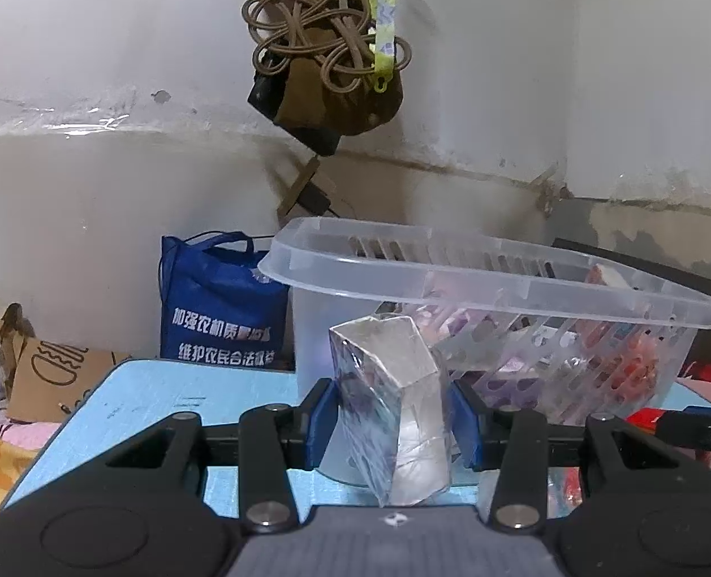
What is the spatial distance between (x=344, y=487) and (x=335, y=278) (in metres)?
0.13

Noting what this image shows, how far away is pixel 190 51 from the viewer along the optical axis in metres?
0.73

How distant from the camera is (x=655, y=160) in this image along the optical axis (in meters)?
0.94

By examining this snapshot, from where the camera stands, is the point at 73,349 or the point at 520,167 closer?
the point at 73,349

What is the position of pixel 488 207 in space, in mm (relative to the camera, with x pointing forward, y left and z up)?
(1145, -375, 233)

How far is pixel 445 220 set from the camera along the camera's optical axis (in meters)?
1.10

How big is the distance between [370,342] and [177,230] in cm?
77.1

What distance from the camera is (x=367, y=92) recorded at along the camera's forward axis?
2.218 ft

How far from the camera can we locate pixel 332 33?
0.63m

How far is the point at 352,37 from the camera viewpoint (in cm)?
62.2

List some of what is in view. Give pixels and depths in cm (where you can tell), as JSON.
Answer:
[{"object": "blue tote bag", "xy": [217, 311], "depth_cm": 74.7}, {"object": "cardboard box", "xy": [53, 373], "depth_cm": 68.6}, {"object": "clear plastic basket", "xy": [505, 282]}, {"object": "light blue table", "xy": [138, 401], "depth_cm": 27.1}]

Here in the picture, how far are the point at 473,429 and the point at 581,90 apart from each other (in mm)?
1456

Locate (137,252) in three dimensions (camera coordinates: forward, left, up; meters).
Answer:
(0.787, 0.451, 0.073)

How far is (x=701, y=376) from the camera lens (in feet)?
2.23

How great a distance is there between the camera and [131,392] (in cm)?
27.9

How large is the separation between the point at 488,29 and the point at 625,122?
19.86 inches

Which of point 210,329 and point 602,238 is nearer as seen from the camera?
point 210,329

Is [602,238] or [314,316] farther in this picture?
[602,238]
